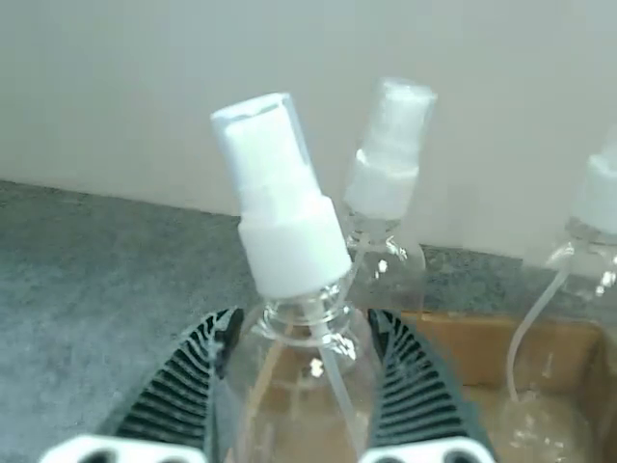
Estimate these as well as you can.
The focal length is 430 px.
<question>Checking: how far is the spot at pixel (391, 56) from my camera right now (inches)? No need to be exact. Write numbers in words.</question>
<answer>Eleven inches</answer>
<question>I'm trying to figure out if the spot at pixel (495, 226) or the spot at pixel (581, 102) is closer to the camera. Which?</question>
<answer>The spot at pixel (581, 102)</answer>
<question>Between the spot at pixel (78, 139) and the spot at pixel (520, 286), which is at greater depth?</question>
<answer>The spot at pixel (78, 139)</answer>
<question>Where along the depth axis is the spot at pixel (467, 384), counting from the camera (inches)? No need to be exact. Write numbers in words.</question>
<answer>Eight inches</answer>
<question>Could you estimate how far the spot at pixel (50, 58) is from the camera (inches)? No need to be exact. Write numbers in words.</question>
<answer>Sixteen inches</answer>
